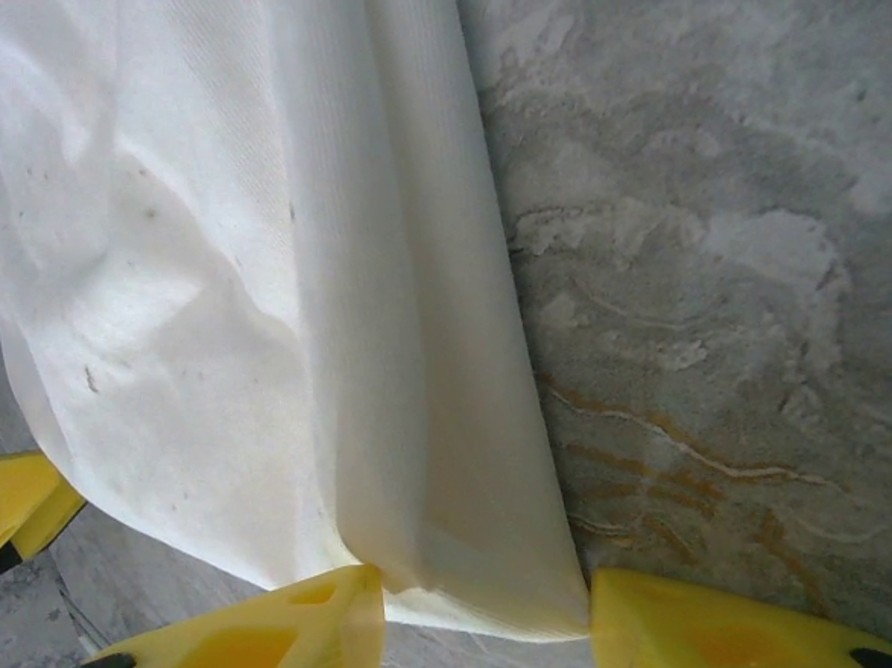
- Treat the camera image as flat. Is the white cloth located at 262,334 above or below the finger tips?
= above
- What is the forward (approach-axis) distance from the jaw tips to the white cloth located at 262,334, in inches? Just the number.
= 1.6
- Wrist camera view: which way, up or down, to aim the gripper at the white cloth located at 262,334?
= up
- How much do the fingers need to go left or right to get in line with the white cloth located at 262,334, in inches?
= left 1.8
